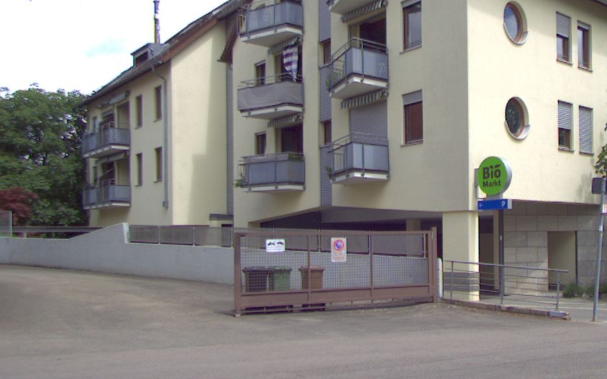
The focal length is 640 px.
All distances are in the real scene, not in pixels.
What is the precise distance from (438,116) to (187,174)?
14654 mm

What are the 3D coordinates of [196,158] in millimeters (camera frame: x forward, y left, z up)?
(29834, 4790, 1329)

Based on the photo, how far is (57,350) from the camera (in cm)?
921

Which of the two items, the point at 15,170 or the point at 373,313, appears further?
the point at 15,170

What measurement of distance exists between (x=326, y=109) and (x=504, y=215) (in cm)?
709

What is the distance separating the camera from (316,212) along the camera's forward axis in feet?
92.6

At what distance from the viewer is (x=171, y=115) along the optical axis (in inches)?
1156

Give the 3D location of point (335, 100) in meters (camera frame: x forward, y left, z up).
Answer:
(22.12, -1.14, 2.95)

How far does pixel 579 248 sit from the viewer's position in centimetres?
2082

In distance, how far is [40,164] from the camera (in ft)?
122

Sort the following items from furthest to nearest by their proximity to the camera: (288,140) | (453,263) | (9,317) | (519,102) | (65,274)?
(288,140) → (65,274) → (519,102) → (453,263) → (9,317)

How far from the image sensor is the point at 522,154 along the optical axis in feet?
60.5

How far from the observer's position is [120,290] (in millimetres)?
16677

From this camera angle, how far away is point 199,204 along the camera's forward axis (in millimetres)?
29759

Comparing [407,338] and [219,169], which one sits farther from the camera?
[219,169]

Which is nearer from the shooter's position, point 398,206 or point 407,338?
point 407,338

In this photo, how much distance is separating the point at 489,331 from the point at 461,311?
8.66 ft

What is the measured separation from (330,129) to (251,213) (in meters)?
5.46

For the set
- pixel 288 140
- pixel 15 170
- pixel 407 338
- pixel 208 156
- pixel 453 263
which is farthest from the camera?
pixel 15 170

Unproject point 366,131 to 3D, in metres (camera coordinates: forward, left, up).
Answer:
(20.71, -2.08, 1.79)

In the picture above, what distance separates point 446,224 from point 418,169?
185cm

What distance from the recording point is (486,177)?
16.8m

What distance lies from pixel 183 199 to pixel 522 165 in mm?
16178
